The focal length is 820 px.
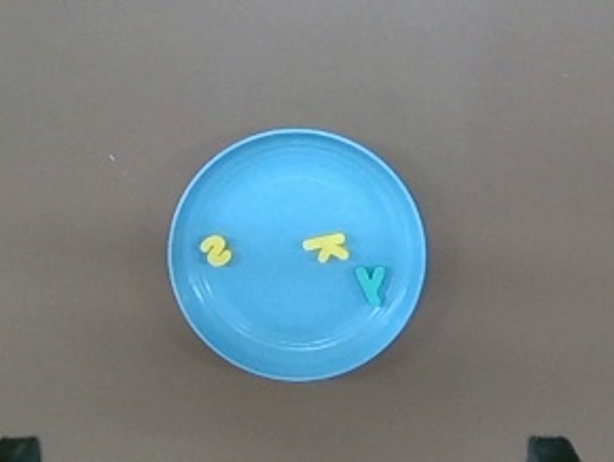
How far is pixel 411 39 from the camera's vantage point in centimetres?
62.4

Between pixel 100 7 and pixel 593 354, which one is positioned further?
pixel 593 354

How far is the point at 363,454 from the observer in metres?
0.699

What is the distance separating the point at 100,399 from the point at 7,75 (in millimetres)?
273

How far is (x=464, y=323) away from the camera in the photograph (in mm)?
671

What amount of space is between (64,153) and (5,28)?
0.107 meters

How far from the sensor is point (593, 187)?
2.109 feet

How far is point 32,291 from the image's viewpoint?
680 millimetres

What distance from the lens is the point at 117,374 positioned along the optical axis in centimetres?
69.2

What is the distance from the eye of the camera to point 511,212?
2.132 ft

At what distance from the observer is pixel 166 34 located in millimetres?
631

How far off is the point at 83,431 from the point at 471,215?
1.196ft

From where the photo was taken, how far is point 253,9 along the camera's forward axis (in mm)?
624

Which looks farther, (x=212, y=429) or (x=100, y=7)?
(x=212, y=429)

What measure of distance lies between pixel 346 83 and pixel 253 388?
10.23 inches

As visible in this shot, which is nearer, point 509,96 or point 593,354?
point 509,96

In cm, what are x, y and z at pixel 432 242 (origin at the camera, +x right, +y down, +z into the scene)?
(10.1, 0.8, 65.8)

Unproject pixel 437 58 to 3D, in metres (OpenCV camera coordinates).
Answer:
(0.101, -0.135, 0.626)

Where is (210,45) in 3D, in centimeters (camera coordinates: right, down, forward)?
(-7.5, -14.5, 63.1)

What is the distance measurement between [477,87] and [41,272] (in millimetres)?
378

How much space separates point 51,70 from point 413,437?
416mm
